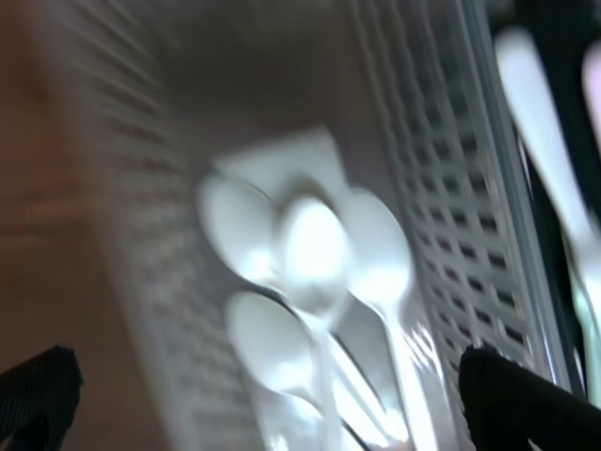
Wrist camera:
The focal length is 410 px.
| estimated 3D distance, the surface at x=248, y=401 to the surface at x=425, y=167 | 16 cm |
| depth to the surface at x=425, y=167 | 22 cm |
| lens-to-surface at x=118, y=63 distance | 20 cm |
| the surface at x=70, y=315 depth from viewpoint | 21 cm |
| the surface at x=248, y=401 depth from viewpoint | 22 cm |
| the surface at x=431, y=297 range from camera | 22 cm |
